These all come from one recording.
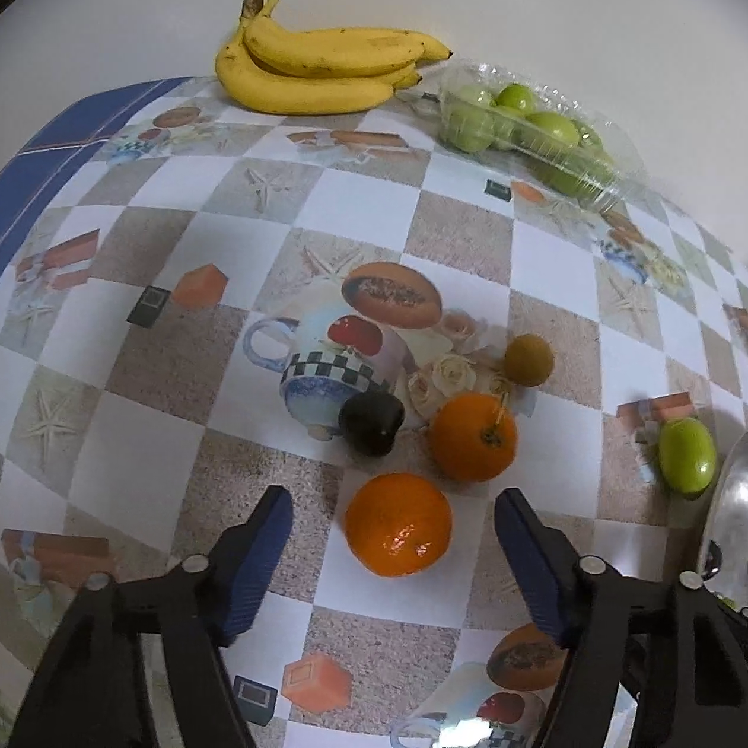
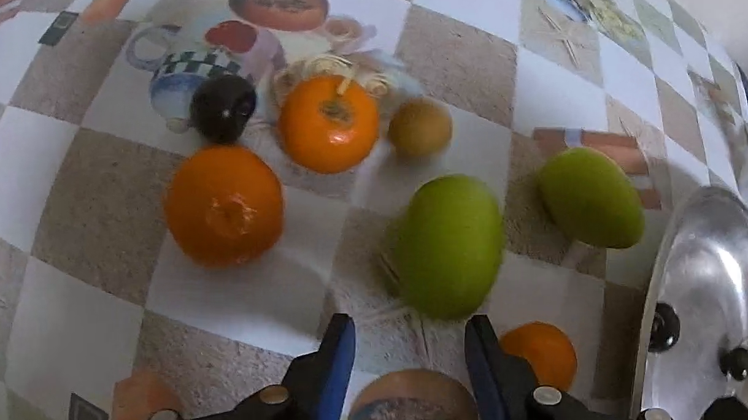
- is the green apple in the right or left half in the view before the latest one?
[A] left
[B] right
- [B]
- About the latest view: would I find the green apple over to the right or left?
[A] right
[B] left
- [A]
